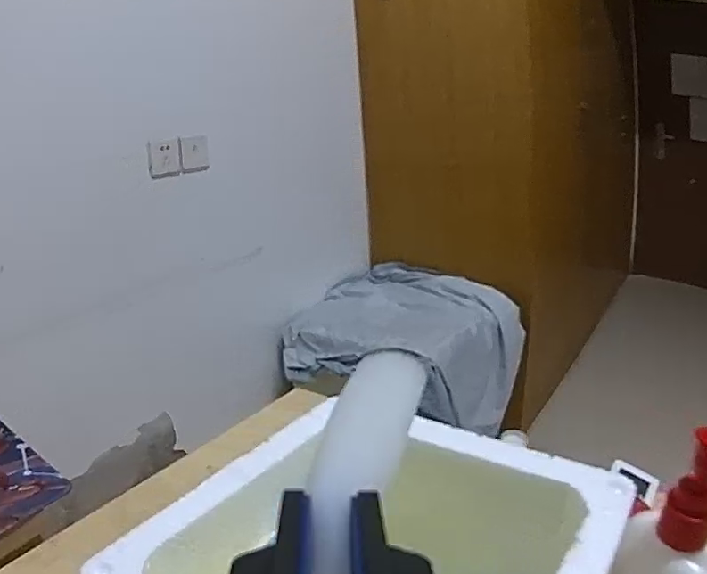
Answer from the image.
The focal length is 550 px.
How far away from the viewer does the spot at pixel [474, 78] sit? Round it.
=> About 153 cm.
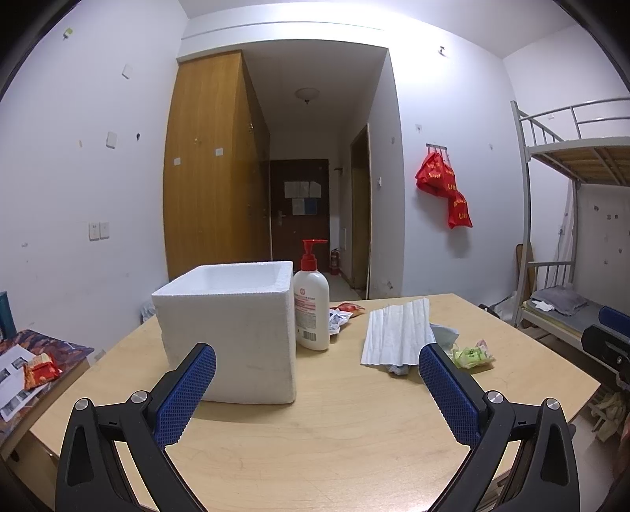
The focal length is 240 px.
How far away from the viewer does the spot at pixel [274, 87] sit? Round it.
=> About 215 cm.
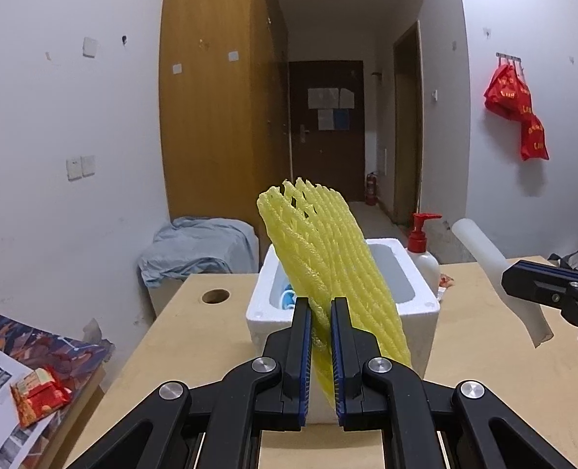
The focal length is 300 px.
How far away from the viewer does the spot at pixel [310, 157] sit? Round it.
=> About 415 cm.
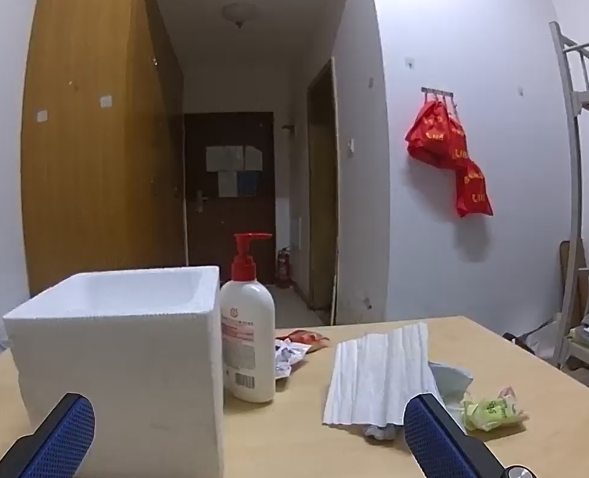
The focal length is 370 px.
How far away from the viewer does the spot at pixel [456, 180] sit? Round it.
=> About 182 cm.
